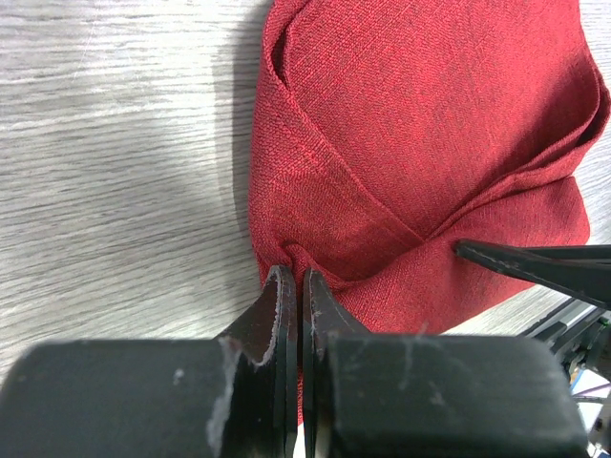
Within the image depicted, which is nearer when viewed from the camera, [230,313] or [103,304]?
[103,304]

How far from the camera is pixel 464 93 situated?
0.19m

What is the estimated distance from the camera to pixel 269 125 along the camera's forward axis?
0.13m

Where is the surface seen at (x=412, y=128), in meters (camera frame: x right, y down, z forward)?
(0.050, -0.048, 0.174)

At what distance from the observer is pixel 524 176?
0.22 meters

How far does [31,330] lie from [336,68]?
136 millimetres

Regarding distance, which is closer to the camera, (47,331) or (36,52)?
(36,52)

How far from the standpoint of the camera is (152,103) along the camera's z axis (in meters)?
0.11

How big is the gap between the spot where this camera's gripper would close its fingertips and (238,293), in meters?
0.03

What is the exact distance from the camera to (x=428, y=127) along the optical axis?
7.08 inches

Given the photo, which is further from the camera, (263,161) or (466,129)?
(466,129)

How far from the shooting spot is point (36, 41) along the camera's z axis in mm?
93

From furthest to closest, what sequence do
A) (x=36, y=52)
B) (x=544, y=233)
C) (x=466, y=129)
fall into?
1. (x=544, y=233)
2. (x=466, y=129)
3. (x=36, y=52)

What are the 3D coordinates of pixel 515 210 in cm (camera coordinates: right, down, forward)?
(12.0, -1.2, 21.4)

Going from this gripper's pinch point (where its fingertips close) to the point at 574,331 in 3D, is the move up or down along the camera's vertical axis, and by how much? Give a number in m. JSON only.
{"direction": "down", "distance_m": 0.092}

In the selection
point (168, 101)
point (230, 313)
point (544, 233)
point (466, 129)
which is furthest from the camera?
point (544, 233)

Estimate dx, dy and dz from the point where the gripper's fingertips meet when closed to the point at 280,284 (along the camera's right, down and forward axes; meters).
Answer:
(-0.005, -0.001, -0.031)

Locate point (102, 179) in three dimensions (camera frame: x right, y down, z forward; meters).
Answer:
(-0.061, -0.015, 0.112)

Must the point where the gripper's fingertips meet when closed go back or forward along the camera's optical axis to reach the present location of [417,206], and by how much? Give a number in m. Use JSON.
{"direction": "forward", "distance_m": 0.042}

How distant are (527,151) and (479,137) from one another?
0.05m

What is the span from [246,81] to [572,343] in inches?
18.03

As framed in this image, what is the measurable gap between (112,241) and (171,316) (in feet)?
0.12

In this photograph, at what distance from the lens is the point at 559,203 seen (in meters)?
0.23

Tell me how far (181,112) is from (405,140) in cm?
10.2

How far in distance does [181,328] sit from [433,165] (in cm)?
14.1

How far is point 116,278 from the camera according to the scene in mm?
124

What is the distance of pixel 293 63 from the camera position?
0.430 feet
